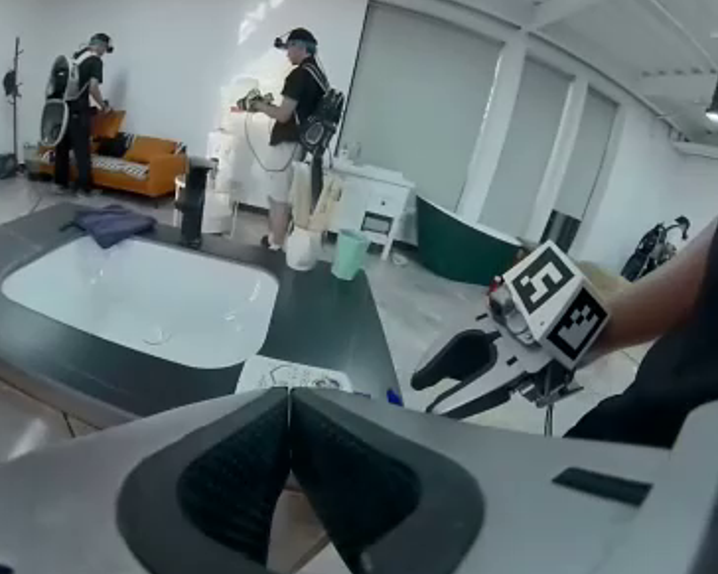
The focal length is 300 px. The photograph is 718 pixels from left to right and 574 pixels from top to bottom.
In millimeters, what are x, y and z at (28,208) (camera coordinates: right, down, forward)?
(-2944, -629, 1589)

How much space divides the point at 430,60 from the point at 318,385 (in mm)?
3619

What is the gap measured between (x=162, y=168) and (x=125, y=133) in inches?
37.91

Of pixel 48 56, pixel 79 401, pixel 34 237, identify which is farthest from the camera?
pixel 48 56

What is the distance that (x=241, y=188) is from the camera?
2815 millimetres

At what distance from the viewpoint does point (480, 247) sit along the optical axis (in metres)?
2.864

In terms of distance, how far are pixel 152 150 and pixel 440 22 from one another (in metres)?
3.557

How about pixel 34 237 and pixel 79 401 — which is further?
pixel 34 237

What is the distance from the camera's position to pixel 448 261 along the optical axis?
297.3cm

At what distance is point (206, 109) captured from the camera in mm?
2578

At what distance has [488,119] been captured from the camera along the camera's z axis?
3091 millimetres

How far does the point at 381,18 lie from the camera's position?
8.110ft

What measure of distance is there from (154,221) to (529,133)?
3968mm

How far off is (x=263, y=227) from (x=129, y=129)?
2.121 metres

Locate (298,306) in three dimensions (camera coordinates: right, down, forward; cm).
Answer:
(-9.8, 3.4, 49.0)

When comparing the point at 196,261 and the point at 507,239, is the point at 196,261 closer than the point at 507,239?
Yes

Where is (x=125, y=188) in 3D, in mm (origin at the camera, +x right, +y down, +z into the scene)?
(-2317, -961, 2278)

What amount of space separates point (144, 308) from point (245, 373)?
39.6 centimetres

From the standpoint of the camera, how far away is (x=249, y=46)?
2.351 meters

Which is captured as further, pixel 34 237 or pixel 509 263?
pixel 509 263

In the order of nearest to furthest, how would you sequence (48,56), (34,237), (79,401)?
(79,401) < (34,237) < (48,56)

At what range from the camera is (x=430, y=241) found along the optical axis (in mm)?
3054

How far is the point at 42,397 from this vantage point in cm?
21.9
